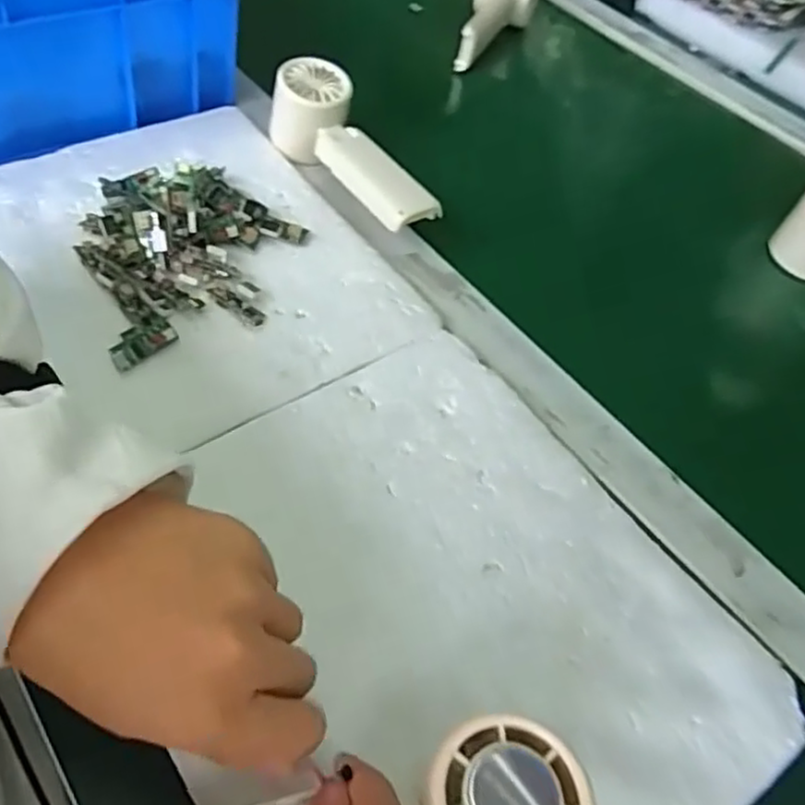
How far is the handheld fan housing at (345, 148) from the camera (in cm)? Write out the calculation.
Endpoints: (280, 65), (398, 231)
Physical span ≈ 14.6 cm
Apparent span = √((398 - 280)² + (231 - 65)²) = 204 px
Focal length ≈ 700 px
Depth = focal length · physical span / apparent span = 700 · 14.6 / 204 = 50.1 cm
